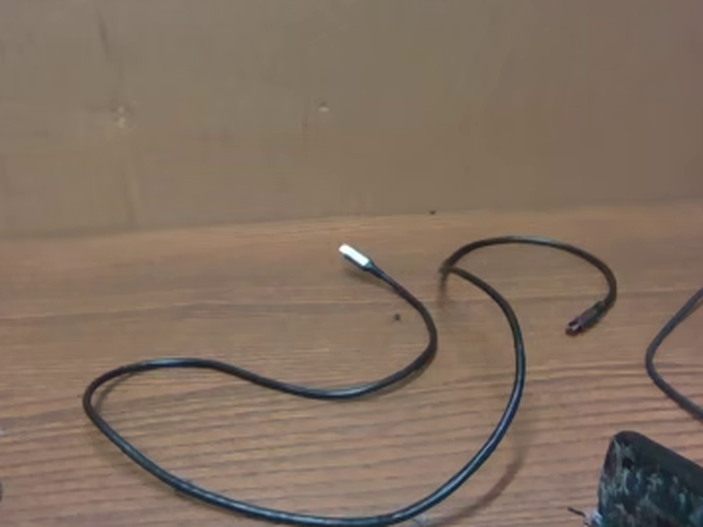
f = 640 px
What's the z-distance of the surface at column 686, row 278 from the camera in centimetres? 51.5 cm
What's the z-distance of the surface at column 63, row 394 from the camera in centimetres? 40.3 cm
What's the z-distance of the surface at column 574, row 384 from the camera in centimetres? 40.5 cm
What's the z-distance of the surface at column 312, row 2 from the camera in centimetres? 54.6 cm
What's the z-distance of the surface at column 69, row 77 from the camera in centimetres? 56.0 cm
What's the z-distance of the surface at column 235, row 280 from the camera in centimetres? 52.9 cm
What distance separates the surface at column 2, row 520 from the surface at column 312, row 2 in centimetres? 45.1 cm
